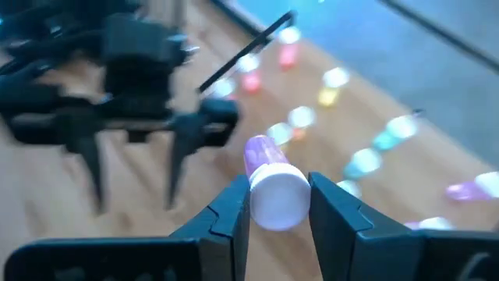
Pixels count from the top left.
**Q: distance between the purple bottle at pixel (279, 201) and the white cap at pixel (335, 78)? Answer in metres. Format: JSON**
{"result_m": 0.266}

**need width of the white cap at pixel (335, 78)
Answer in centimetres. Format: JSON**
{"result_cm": 3.4}

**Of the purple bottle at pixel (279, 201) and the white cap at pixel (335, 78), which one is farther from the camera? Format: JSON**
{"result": "white cap"}

